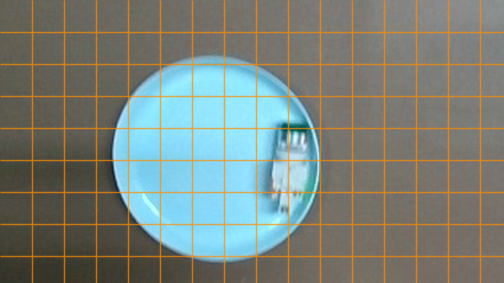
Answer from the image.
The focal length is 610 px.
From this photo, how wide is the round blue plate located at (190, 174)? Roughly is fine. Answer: 19 centimeters
